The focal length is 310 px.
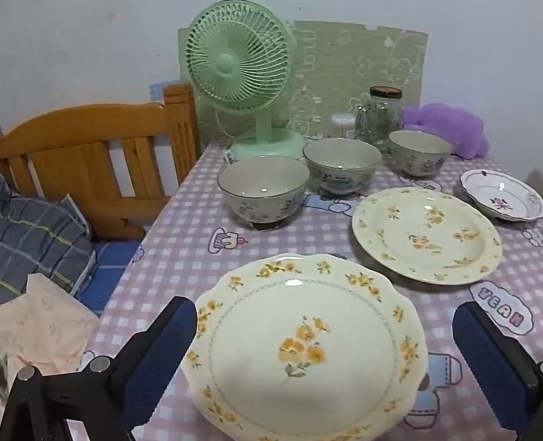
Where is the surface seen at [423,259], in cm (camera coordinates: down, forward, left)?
(5.1, 34.5, -18.6)

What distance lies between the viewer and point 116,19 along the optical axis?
23.31 inches

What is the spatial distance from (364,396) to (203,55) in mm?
530

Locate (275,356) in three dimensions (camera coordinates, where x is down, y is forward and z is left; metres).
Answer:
(0.124, 0.262, -0.001)

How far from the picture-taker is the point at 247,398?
0.740 ft

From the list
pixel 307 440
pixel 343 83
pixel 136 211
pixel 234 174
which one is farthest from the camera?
pixel 136 211

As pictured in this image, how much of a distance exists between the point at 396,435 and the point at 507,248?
325mm

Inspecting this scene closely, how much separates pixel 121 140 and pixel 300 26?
0.557m

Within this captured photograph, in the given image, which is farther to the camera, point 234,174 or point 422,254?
point 234,174

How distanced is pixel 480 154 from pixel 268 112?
511 mm

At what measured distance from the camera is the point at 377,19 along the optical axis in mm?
553

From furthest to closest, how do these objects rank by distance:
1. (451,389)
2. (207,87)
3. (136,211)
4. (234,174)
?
(136,211)
(207,87)
(234,174)
(451,389)

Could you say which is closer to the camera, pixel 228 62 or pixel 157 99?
pixel 228 62

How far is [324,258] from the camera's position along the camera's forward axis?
1.066 ft

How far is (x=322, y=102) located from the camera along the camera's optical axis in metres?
0.689

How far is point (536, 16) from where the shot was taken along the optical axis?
43.5 centimetres

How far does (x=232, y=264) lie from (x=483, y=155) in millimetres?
636

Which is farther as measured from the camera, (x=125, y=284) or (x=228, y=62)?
(x=228, y=62)

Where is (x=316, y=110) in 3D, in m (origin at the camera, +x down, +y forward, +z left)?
(-0.265, 0.700, -0.103)

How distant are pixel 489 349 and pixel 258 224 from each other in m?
0.384

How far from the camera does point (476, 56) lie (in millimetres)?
551

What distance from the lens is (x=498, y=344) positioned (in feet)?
0.213

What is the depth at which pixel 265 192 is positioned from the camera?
1.507 feet
